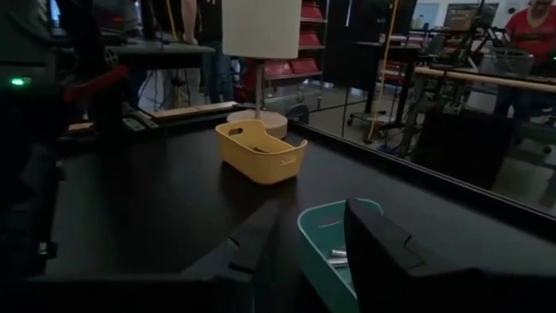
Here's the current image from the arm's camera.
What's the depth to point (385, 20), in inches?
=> 119.2 inches.
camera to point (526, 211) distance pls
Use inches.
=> 16.1 inches.
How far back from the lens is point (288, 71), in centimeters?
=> 377.2 centimeters.
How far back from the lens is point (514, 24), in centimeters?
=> 249.2 centimeters.
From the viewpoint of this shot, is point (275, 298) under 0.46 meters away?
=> Yes.
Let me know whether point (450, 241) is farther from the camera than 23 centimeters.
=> Yes.
